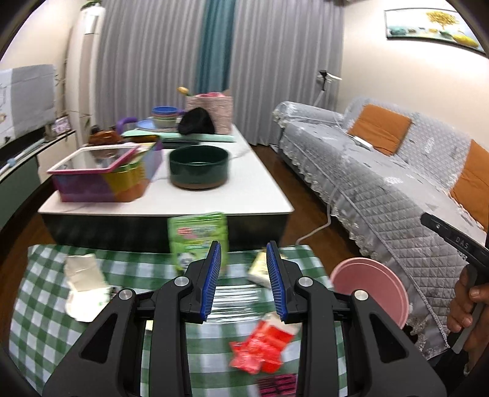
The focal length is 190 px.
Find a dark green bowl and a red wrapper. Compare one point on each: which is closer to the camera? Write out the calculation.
Dark green bowl: at (198, 169), depth ≈ 35.9 cm
Red wrapper: at (263, 348), depth ≈ 20.4 cm
Comparison: 20.4 < 35.9
Answer: red wrapper
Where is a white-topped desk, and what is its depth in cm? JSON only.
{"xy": [253, 189], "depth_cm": 41.2}
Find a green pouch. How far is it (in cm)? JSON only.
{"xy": [198, 241], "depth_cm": 30.9}
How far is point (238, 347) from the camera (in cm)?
20.7
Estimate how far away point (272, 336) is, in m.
0.217
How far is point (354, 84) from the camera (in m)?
1.589
